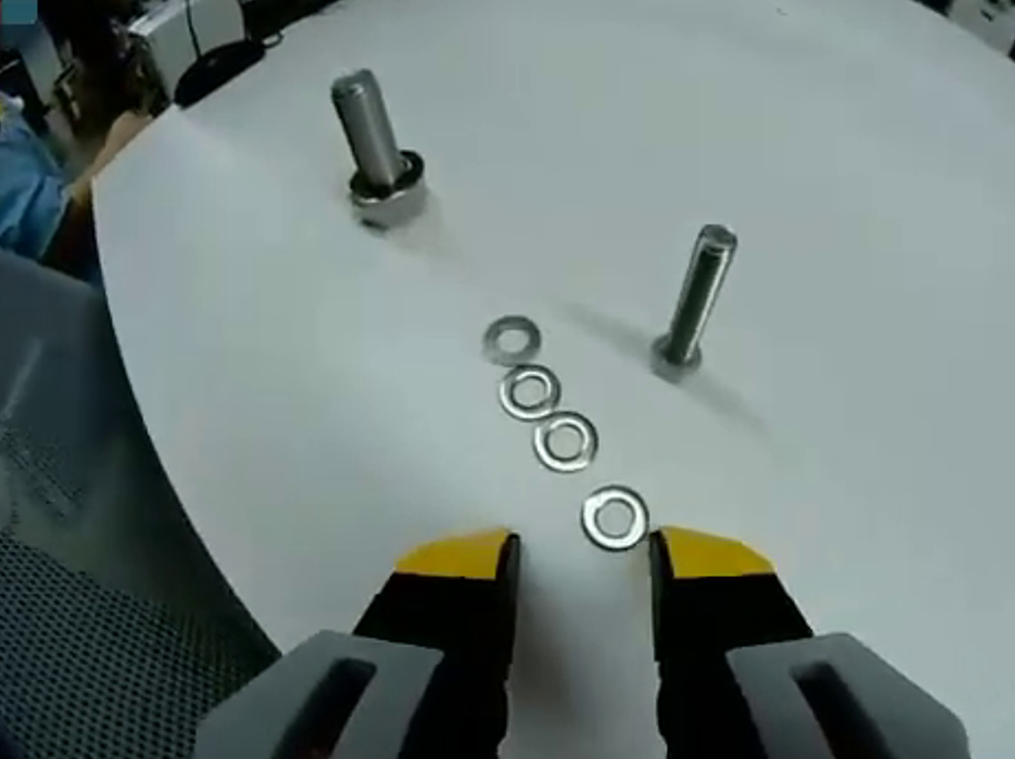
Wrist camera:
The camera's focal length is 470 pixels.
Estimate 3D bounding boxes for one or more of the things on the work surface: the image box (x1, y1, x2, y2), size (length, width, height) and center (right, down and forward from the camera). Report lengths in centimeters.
1. silver metal bolt: [654, 224, 738, 381], [1.5, 0.9, 6.0], [5.2, -1.7, 12.1] cm

